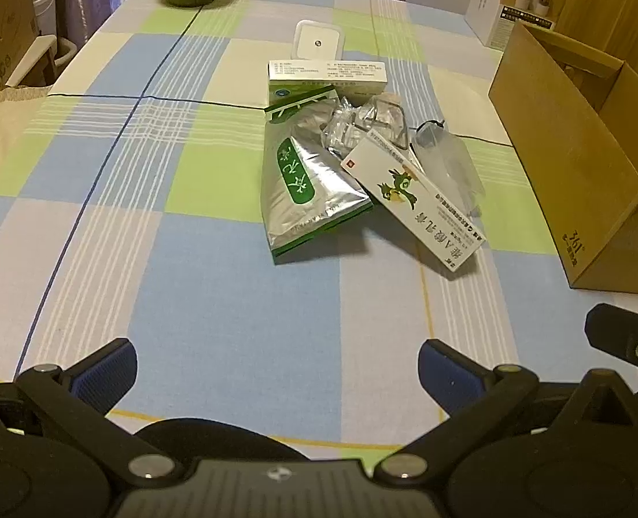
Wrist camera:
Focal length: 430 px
### Give me the depth of point <179, 252>. Answer in a sentence.
The z-distance from the camera to point <179, 252> is 322 millimeters.

### For this image, is point <505, 431> less than 50 millimeters away from the camera?
No.

### farther from camera: point <576, 359> than point <194, 405>?
Yes.

### Where along the depth axis is point <308, 376>, counting from the camera? Answer in a sentence.
Along the camera's viewing axis, point <308, 376> is 282 millimeters out.

### which is deeper point <160, 89> or point <135, 23>
Answer in a sentence.
Of point <160, 89> and point <135, 23>, the one with the larger depth is point <135, 23>.

